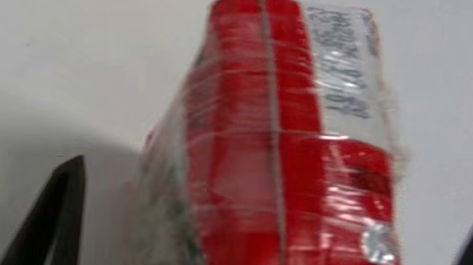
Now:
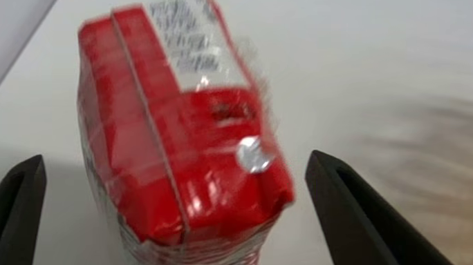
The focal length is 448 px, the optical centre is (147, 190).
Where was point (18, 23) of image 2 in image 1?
out of view
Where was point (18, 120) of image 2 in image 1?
out of view
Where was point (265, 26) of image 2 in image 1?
out of view
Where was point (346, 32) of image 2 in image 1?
out of view
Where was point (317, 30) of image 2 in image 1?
out of view
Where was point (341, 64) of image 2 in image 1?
out of view
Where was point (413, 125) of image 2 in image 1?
out of view
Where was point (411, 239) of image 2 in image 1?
on the gripper
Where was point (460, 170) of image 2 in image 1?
out of view
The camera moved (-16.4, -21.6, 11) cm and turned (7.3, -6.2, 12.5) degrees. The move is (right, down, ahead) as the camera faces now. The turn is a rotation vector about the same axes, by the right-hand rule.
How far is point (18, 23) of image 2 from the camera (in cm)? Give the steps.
Same point in image 1: out of view, so can't triangulate
Depth ≈ 21.3 cm
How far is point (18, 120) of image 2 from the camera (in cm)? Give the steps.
Same point in image 1: out of view, so can't triangulate
Depth ≈ 19.7 cm
